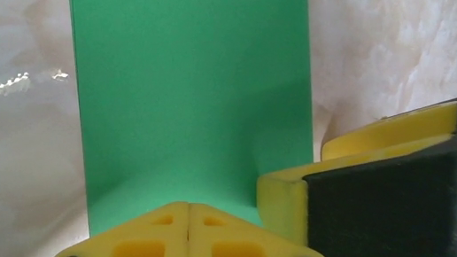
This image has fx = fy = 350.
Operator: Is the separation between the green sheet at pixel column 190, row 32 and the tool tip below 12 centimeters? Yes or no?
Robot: yes
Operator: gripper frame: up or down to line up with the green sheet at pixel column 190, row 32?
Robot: up
